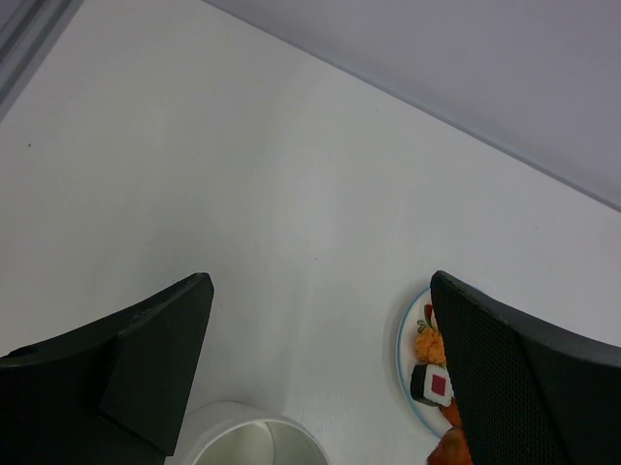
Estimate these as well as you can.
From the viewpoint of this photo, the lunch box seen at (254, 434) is three hundred sixty-two millimetres away.
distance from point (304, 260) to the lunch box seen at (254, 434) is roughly one hundred ninety-six millimetres
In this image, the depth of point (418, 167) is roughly five hundred eighty-eight millimetres.
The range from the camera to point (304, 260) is four hundred sixty-five millimetres.
